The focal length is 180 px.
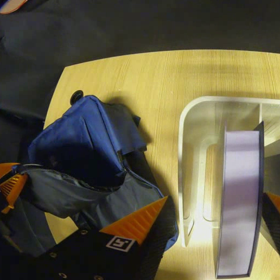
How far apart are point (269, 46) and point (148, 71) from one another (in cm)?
30.0

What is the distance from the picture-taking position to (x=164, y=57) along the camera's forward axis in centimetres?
40.1

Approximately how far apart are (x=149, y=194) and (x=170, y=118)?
7.16 inches

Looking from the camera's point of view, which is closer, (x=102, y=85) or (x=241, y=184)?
(x=241, y=184)

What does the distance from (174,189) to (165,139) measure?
0.389ft

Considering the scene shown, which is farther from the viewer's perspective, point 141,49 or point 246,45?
point 141,49

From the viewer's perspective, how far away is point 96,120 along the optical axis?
31.3 cm

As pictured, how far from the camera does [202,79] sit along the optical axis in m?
0.353

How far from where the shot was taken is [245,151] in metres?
0.106

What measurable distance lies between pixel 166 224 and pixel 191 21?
0.341 m

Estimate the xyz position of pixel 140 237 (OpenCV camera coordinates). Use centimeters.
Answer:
(-0.7, 6.8, 9.3)

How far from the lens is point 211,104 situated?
0.162 metres

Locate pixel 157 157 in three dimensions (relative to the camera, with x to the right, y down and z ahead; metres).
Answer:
(0.035, 0.040, 0.366)

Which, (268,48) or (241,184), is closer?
(241,184)

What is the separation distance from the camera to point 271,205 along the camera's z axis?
0.321ft

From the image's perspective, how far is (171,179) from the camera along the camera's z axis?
34.7 centimetres

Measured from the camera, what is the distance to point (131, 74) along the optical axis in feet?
1.408
